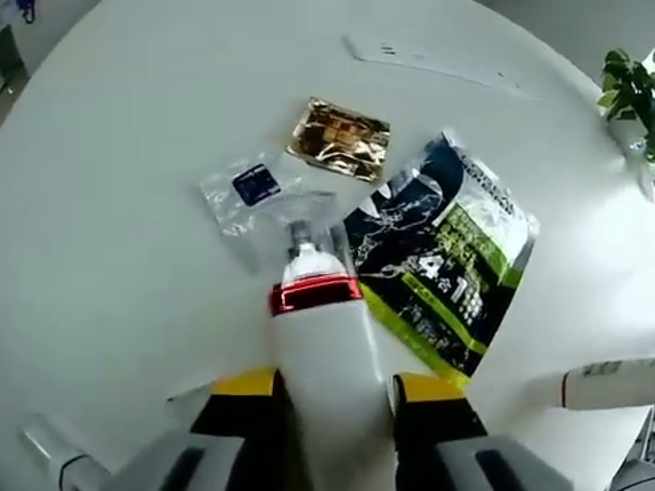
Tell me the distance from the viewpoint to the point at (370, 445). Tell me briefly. Around 8.2 cm.
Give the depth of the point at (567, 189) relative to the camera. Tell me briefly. It's roughly 23.0 cm from the lens.
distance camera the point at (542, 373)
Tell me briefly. 14.5 cm from the camera.
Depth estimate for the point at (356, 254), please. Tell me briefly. It's roughly 15.0 cm from the lens.
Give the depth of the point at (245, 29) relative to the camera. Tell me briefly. It's 22.1 cm away.
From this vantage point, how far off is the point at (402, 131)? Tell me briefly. Maybe 19.4 cm.
